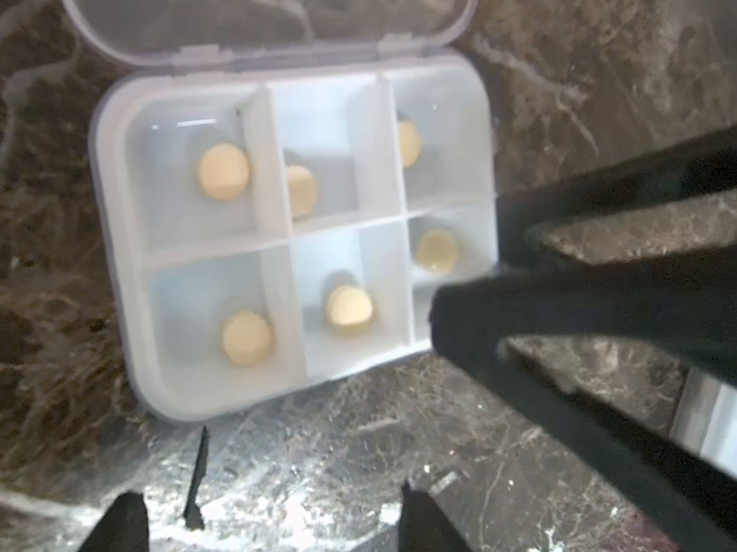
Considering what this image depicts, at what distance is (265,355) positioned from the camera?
0.107m

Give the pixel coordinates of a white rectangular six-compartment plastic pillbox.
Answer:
(296, 246)

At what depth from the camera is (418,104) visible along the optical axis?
0.121m

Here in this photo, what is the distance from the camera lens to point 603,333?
0.311 ft

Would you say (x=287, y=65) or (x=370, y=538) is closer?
(x=287, y=65)

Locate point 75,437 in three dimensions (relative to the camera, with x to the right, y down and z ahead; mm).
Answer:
(-65, 34, 100)

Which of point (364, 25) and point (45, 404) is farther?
point (364, 25)

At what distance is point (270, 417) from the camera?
12.6cm

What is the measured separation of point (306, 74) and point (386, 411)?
0.291 feet

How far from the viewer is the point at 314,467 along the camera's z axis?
135 mm

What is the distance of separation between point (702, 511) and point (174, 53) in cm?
12.7

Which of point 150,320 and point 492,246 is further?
point 492,246

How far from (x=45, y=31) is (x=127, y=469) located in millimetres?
91

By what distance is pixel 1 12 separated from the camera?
8.1cm

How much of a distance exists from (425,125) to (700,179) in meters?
0.060

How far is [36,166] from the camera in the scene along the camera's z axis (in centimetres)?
8.8

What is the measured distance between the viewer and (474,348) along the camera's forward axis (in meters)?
0.111

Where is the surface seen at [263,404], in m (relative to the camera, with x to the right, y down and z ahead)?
(-0.027, 0.030, 0.124)
